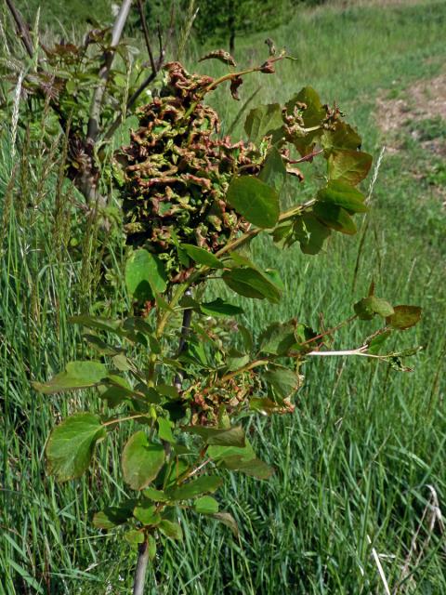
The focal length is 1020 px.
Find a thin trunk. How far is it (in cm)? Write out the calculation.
Pixel: (166, 445)
Edge pixels: (136, 593), (189, 289)
Apparent size = sqrt((189 - 136)**2 + (593 - 289)**2) = 309 px
Real size ~ 31.1 cm
Depth = focal length * real size / apparent size = 1020 * 31.1 / 309 = 102.7 cm
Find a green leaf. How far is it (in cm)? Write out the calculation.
Pixel: (74, 377)
Edge pixels: (35, 389), (106, 368)
Apparent size = sqrt((106 - 35)**2 + (389 - 368)**2) = 74 px
Real size ~ 6.8 cm
Depth = focal length * real size / apparent size = 1020 * 6.8 / 74 = 93.7 cm
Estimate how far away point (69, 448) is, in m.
0.912
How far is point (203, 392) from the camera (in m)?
0.971
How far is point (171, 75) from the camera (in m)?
0.940
